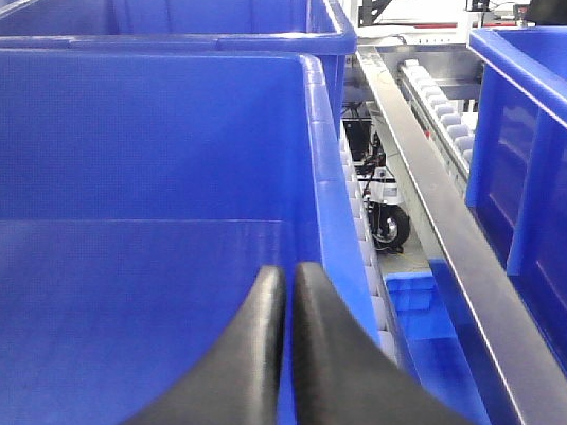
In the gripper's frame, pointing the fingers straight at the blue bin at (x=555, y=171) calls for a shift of 18.0 centimetres to the right and 5.9 centimetres down.
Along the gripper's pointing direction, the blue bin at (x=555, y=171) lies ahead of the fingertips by 22.1 centimetres.
